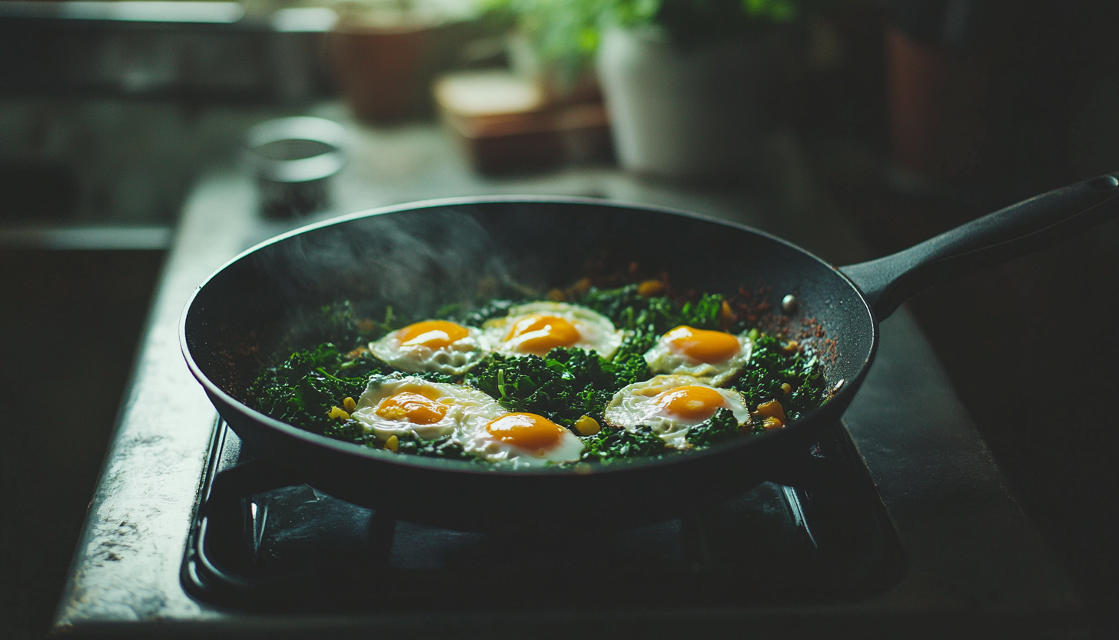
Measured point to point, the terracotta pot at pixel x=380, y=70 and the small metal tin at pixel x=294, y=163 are 17.5 centimetres apart.
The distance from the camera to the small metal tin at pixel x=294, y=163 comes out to 69.5 centimetres.
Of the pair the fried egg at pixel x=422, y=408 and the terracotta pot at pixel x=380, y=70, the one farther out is the terracotta pot.
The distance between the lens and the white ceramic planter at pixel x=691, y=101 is 69.6 centimetres.
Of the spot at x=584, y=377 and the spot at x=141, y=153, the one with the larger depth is the spot at x=141, y=153.
